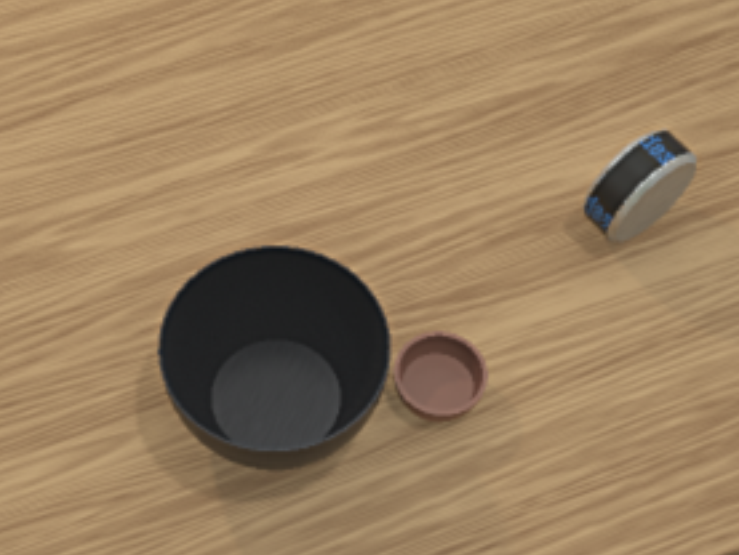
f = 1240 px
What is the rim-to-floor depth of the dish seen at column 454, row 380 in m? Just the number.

0.021

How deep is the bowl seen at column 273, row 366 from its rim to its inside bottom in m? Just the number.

0.080

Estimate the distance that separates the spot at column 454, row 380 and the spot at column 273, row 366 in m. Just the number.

0.130

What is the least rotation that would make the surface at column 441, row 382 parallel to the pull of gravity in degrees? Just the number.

90

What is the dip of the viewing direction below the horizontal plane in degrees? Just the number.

59

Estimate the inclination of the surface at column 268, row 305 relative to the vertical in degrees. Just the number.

30

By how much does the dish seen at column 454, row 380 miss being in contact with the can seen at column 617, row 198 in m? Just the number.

0.136

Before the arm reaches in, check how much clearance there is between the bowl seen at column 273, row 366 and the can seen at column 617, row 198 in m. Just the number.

0.191

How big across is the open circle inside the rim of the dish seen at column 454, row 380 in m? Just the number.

0.059

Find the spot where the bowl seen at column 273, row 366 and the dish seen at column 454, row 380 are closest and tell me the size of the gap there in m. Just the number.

0.016

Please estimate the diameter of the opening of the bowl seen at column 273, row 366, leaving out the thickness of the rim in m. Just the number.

0.150

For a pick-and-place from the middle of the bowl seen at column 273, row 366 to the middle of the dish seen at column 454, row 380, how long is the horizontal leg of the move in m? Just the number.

0.116

